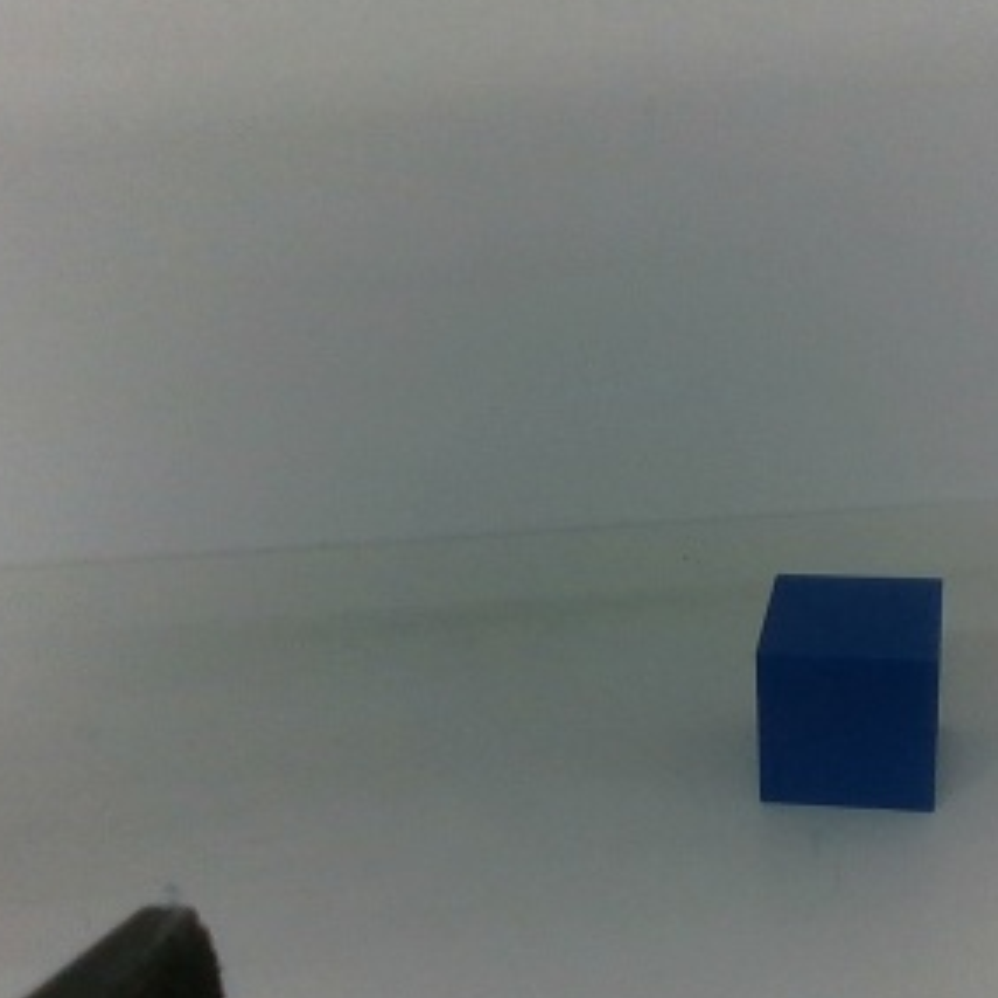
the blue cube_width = 5 cm.
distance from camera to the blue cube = 45 cm.
